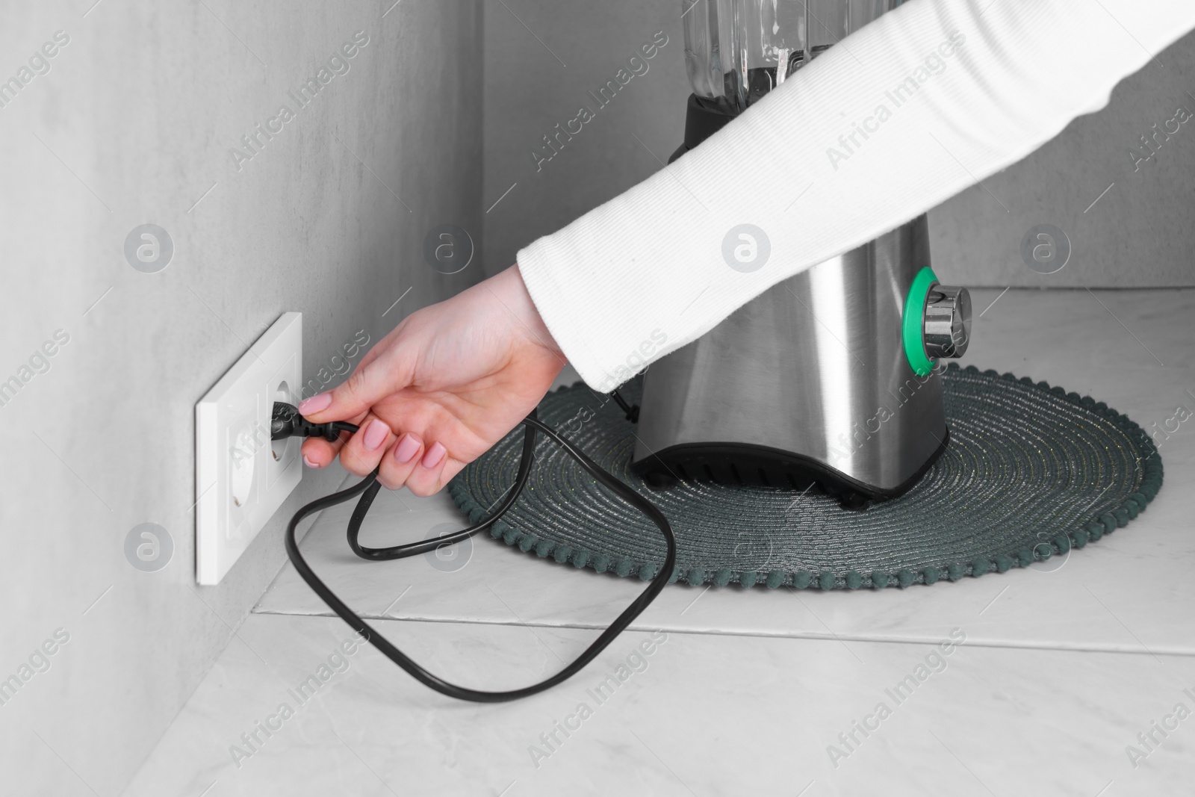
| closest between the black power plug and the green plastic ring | black power plug |
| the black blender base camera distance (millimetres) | 989 |
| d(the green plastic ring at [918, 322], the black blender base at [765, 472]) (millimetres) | 120 |
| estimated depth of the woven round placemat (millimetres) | 936 |
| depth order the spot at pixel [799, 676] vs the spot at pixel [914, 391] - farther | spot at pixel [914, 391] |
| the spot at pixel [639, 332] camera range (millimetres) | 797 |
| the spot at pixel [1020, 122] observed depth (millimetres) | 761 |
